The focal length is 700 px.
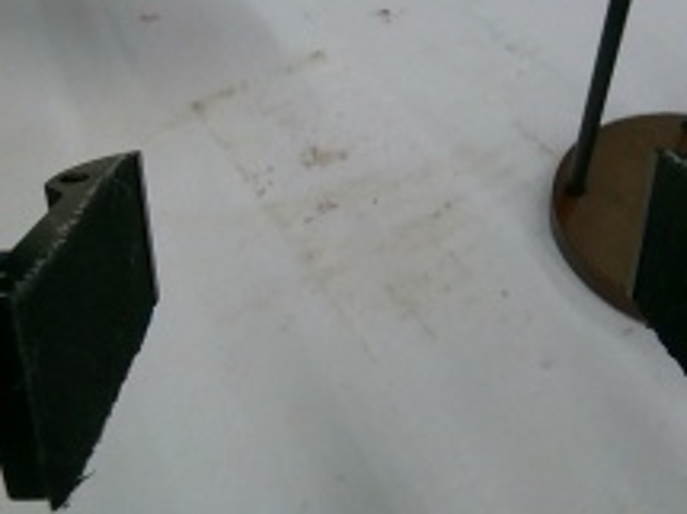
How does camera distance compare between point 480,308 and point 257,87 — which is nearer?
point 480,308

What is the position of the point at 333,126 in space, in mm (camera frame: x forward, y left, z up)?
(327, 5, 62)

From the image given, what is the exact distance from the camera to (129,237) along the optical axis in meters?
0.103

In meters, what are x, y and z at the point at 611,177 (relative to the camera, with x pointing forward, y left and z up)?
(0.277, -0.107, 0.032)

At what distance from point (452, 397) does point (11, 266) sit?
183 mm

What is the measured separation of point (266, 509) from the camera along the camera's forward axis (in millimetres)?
221

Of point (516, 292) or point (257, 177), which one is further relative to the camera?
point (257, 177)

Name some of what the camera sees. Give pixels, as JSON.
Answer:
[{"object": "cup holder", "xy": [634, 189]}]

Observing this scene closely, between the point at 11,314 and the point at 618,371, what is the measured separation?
21.3 cm

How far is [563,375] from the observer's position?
0.240 metres

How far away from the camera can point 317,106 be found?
0.337m

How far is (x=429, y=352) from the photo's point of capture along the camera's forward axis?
0.250 metres

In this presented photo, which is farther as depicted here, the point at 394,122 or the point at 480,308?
the point at 394,122

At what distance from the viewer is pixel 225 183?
1.015 feet

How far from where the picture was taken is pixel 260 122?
33.3 centimetres

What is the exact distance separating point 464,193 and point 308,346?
0.315 ft

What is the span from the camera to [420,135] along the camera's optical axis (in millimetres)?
318

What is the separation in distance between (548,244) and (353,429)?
4.22 inches
